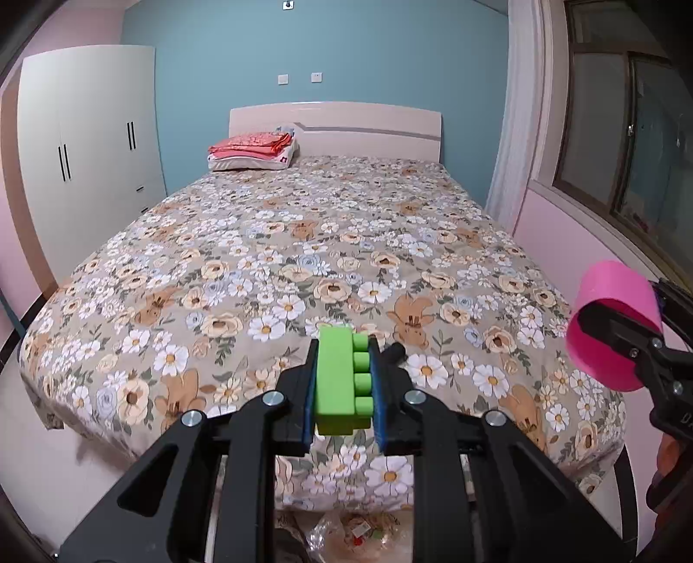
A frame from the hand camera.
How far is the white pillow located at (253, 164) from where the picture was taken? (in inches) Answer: ~65.3 in
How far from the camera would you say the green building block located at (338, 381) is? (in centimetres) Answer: ~9.3 cm
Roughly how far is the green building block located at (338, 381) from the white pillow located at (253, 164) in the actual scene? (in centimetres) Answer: ~190.3 cm
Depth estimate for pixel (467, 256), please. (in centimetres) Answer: ~78.2 cm
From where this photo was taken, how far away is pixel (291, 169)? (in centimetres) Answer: ~170.1 cm
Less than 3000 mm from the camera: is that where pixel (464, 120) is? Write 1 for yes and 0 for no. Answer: 1
